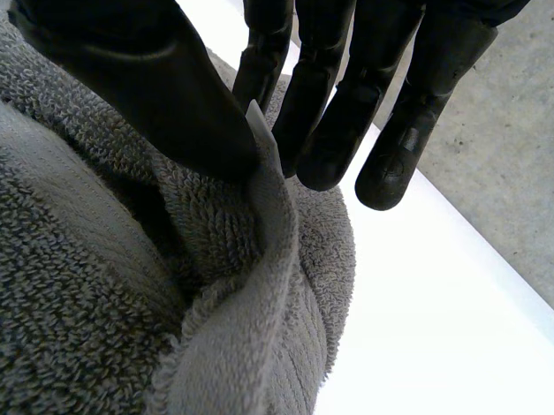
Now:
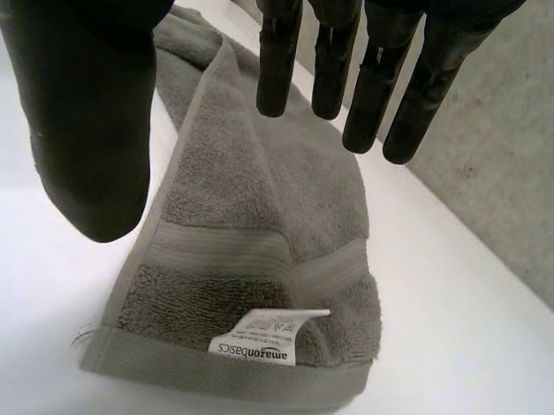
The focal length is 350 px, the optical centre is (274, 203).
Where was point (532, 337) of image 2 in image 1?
[535, 333]
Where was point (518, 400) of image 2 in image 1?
out of view
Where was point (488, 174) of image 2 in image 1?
[480, 148]
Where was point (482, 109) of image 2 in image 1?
[478, 73]
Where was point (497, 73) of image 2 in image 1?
[498, 31]
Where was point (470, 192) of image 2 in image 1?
[459, 169]
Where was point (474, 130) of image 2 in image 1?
[468, 98]
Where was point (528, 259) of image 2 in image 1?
[518, 240]
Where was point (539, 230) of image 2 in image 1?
[531, 209]
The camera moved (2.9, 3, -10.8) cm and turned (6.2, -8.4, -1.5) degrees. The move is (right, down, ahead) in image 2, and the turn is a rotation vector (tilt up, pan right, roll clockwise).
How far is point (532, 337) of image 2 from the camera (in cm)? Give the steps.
Match in image 1: (535, 333)
Lens distortion: small
Without the rotation = (535, 333) rotated by (-6.2, 8.4, 1.5) degrees = (639, 409)
Shift in x = 639 - 532 = 107 px
Pixels from centre = 639 - 274 = 365 px
Depth = (focal length * move right - pixels from centre * move ahead) / shift = (350 * 2.9 - 365 * (-10.8)) / 107 = (1015 - (-3942)) / 107 = 4957 / 107 = 46.3 cm
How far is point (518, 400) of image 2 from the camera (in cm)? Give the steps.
Match in image 1: out of view, so can't triangulate
Depth ~ 35.5 cm
